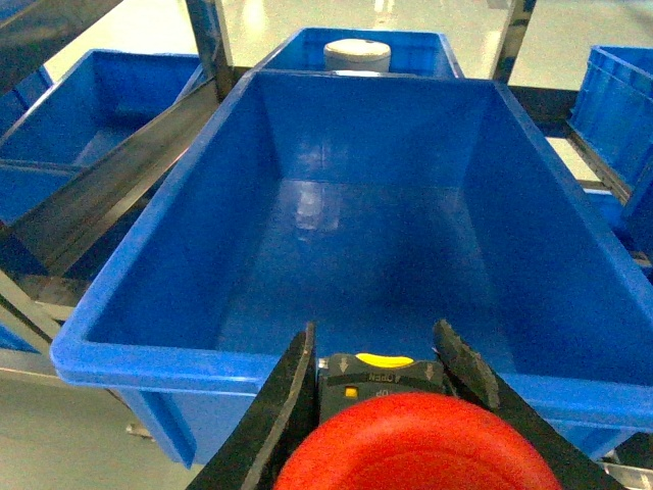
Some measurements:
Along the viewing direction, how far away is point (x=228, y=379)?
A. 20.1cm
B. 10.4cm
A. 20.1cm

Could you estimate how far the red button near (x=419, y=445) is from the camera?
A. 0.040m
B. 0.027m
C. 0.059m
C. 0.059m

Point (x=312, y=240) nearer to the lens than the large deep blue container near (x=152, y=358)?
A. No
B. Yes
A. No

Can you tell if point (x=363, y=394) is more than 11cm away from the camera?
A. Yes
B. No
B. No

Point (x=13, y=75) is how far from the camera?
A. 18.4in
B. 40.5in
A. 18.4in

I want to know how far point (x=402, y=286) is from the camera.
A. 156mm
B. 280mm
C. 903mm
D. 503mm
D. 503mm

